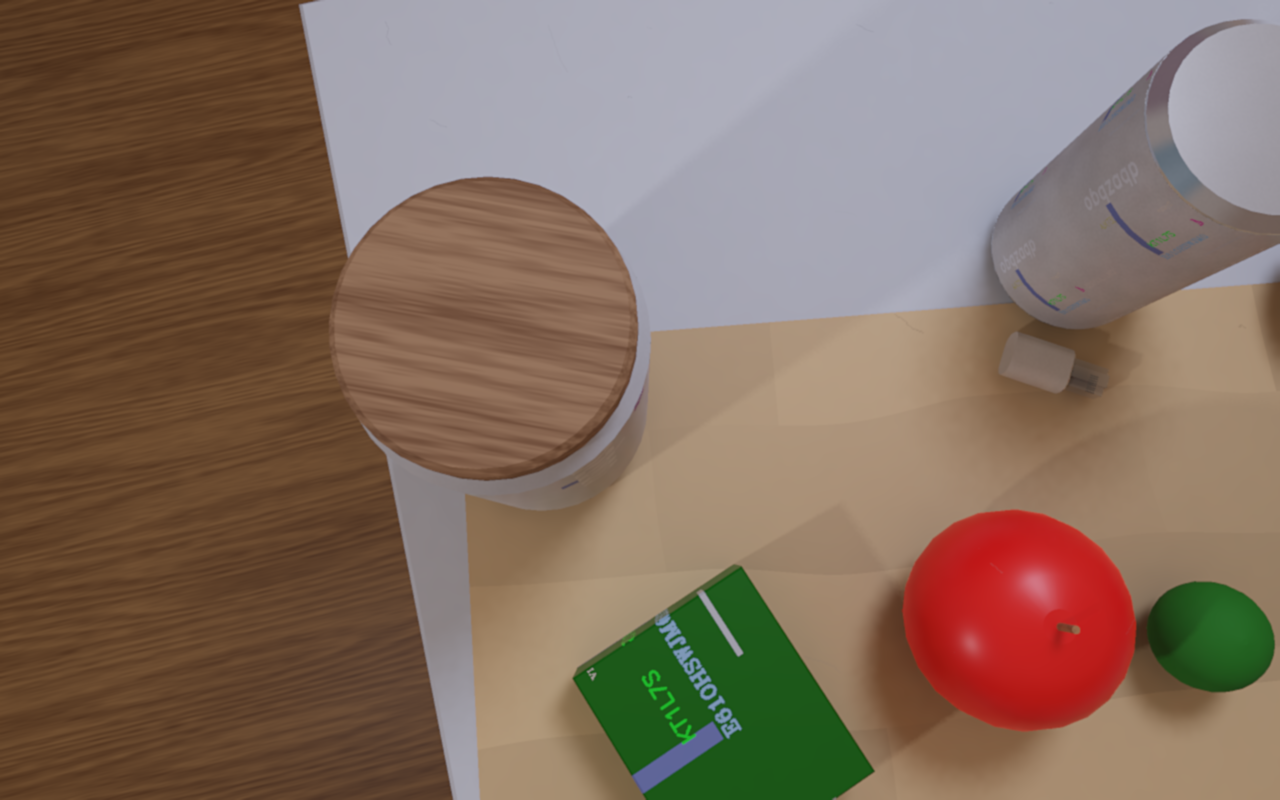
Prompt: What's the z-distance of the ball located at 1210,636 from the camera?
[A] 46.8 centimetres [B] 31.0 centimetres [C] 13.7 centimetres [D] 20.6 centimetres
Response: B

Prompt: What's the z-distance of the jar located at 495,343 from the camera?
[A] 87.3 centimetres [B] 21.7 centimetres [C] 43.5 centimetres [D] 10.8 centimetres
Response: B

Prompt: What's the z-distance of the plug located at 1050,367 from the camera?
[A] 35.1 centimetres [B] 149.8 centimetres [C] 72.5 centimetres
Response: A

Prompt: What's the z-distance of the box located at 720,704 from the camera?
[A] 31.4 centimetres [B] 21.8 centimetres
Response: A

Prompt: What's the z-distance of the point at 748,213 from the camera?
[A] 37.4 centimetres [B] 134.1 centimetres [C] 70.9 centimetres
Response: A

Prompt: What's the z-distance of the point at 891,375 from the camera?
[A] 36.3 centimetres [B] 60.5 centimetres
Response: A

